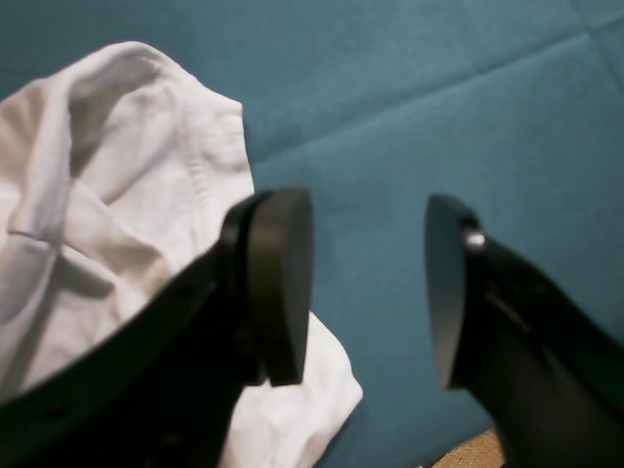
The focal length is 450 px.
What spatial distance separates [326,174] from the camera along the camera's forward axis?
0.753 feet

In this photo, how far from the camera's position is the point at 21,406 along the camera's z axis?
6.0 cm

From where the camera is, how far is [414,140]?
232mm

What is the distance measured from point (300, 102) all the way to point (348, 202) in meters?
0.060

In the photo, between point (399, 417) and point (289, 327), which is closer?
point (289, 327)

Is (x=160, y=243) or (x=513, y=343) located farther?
(x=160, y=243)

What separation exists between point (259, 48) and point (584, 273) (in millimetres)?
205

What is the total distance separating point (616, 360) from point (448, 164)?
0.588 feet

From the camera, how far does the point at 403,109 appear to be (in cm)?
23.6

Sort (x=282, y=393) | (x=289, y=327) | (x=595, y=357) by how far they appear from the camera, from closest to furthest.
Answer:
(x=595, y=357) < (x=289, y=327) < (x=282, y=393)

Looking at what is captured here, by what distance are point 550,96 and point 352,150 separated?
11.3cm

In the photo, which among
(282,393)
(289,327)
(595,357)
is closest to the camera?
(595,357)

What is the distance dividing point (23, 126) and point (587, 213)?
0.266 m

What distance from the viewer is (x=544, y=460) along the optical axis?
6.5cm

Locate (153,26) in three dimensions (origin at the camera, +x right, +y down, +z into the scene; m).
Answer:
(-0.083, -0.111, 0.257)

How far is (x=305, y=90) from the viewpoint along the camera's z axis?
0.242 metres

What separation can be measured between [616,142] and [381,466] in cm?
20.5

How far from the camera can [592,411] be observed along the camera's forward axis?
5.4 cm

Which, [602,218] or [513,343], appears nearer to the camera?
[513,343]

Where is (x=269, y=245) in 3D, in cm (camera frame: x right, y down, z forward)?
(-0.8, 0.2, 8.5)

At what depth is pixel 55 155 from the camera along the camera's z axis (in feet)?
0.578

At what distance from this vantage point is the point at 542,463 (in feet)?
0.215

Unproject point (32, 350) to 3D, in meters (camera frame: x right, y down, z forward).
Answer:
(-0.111, 0.047, 0.194)
